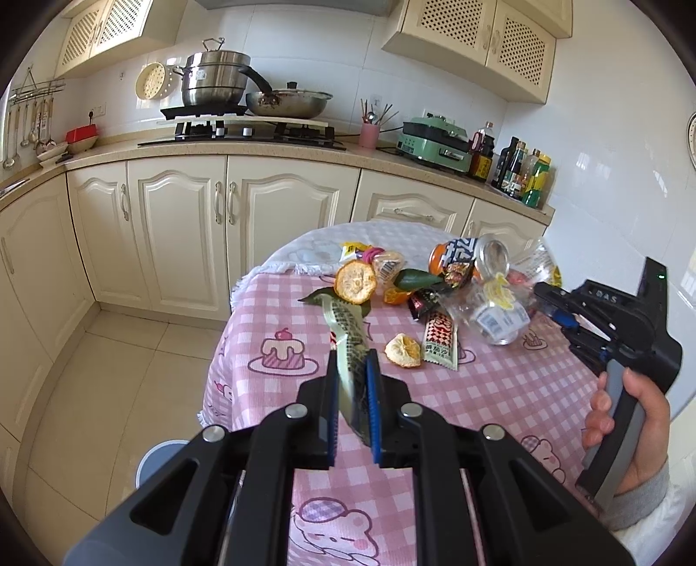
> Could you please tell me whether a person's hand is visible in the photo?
Yes, a hand is visible at the right side of the photo.
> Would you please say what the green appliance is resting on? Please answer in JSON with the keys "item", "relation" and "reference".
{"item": "green appliance", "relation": "on", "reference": "kitchen counter"}
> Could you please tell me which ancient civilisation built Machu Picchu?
The Inca
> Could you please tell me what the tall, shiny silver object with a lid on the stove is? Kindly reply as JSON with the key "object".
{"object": "cooking pot"}
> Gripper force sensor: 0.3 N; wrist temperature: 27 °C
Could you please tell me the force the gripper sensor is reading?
0.3 N
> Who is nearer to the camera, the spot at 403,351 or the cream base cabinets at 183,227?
the spot at 403,351
